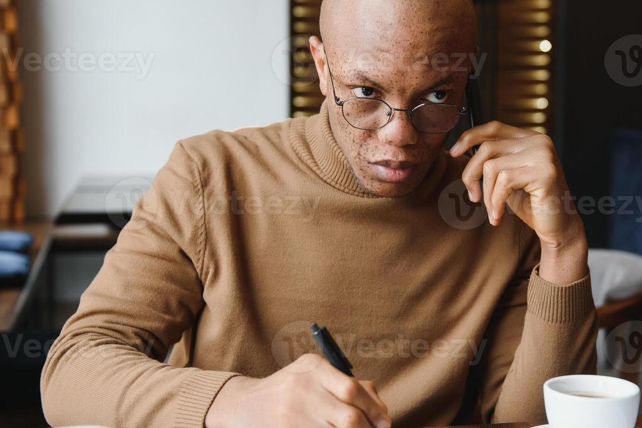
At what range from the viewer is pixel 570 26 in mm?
4716

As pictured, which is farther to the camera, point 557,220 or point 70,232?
point 70,232

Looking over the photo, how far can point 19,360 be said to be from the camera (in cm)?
150

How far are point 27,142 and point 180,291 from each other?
3186mm

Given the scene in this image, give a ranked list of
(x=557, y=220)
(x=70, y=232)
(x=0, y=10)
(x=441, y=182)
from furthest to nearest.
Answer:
(x=0, y=10)
(x=70, y=232)
(x=441, y=182)
(x=557, y=220)

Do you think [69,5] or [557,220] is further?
[69,5]

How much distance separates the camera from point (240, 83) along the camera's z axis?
417 centimetres

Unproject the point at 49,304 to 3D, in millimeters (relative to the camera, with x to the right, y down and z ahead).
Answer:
(-1220, 407, 3819)

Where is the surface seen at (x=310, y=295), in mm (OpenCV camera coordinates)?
(-15, 116, 1197)

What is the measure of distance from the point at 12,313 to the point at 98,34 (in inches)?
86.5

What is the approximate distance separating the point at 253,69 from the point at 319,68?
2997mm

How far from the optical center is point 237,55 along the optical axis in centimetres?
414

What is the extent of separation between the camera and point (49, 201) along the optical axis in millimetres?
4126

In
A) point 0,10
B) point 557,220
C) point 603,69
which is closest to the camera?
point 557,220

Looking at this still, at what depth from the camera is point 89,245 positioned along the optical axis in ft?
10.2

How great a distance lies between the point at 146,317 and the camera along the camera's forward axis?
43.3 inches

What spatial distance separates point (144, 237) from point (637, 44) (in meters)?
4.36

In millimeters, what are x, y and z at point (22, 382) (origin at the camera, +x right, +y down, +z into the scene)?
(-517, 293, 1476)

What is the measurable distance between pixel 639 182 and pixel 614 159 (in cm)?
32

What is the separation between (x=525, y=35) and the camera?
4709 mm

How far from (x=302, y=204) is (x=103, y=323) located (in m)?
0.33

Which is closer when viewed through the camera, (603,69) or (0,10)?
(0,10)

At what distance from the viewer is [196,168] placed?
4.02 ft
